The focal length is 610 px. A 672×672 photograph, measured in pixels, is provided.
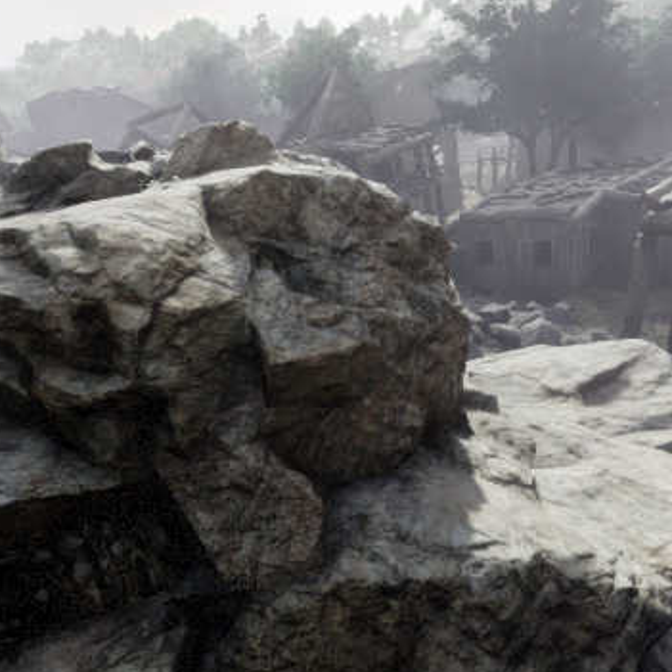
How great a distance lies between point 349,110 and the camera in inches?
1305

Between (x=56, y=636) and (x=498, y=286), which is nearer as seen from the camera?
(x=56, y=636)

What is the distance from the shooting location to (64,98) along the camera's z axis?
65538mm

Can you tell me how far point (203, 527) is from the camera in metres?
5.50

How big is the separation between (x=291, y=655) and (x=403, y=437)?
111 inches

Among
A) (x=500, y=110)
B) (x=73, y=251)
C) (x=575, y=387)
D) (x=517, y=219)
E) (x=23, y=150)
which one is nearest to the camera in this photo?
(x=73, y=251)

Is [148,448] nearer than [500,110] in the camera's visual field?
Yes

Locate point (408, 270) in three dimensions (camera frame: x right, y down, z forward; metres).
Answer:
(0.85, -0.73, 7.34)

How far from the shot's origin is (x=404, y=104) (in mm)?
50376

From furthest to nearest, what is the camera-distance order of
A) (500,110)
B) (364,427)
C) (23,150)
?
1. (23,150)
2. (500,110)
3. (364,427)

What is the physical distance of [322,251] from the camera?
684 cm

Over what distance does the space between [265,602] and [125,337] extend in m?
2.67

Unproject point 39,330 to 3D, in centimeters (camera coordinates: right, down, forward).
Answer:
(-246, -3, 504)

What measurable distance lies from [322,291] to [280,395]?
1.33 meters

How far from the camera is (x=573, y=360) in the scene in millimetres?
12856

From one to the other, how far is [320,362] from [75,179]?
11.8 feet

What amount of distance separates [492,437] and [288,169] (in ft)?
18.7

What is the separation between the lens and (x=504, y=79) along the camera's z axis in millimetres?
37221

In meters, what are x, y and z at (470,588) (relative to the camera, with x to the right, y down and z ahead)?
(1.26, 2.39, 5.60)

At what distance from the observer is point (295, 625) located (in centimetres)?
524

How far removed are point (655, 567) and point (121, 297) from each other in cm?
681

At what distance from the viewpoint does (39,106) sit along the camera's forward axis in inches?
2720

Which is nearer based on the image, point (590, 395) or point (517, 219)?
point (590, 395)
